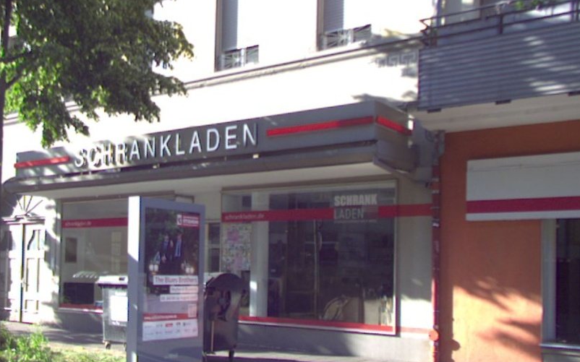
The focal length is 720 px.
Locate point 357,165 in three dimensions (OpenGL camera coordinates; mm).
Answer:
(1001, 226, -11778)

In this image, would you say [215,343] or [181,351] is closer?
[181,351]

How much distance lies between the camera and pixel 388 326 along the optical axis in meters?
12.9

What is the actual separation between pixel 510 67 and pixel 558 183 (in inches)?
77.2

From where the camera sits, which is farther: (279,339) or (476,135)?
(279,339)

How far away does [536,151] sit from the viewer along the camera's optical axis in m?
11.9

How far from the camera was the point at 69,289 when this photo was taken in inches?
665

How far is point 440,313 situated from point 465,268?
801mm

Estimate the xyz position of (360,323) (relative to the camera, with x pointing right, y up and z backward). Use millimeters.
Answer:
(1222, -2490, -13277)

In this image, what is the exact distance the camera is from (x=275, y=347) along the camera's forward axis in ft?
44.8

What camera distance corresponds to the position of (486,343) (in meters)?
11.8

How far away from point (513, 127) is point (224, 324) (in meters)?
5.28

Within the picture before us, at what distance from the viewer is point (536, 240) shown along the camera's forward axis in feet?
38.3

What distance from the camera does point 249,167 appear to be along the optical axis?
12535 millimetres

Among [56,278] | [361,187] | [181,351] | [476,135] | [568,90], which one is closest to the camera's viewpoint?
[181,351]

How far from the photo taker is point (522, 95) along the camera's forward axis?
1058 centimetres

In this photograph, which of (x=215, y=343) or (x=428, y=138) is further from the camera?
(x=428, y=138)

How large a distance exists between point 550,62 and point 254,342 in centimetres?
689

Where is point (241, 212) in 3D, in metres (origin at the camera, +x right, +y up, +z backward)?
(-1.02, -0.62, -15.16)

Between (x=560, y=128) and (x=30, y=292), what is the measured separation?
12620mm

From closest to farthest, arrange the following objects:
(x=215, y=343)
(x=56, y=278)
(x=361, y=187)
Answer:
(x=215, y=343), (x=361, y=187), (x=56, y=278)

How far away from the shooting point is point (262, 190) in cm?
1417

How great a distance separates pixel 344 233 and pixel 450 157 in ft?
19.8
